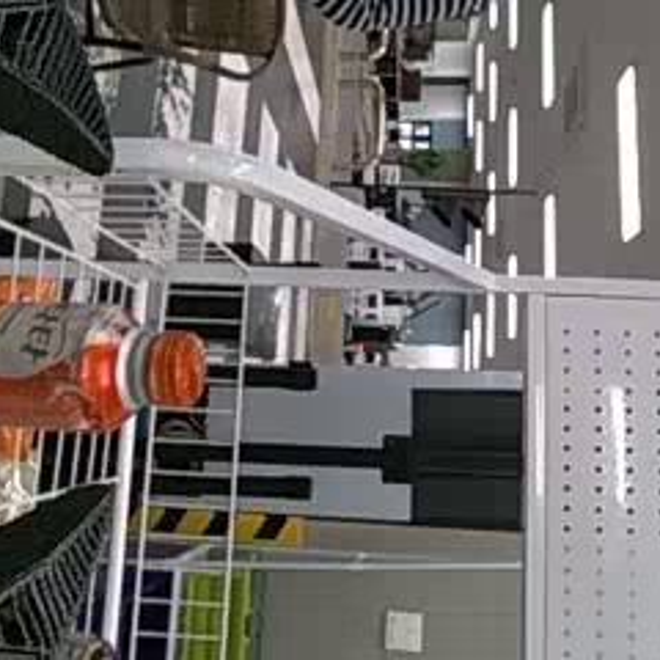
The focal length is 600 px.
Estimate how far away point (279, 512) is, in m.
2.142
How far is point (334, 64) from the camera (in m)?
6.960
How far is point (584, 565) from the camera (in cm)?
47.1
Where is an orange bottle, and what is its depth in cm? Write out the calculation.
Pixel: (42, 364)
Edge pixels: (57, 428), (62, 304)
Span in the image = √((62 - 57)² + (428 - 304)²) = 124 px
Physical span ≈ 5.9 cm
Depth = focal length · physical span / span in the image = 600 · 5.9 / 124 = 28.5 cm
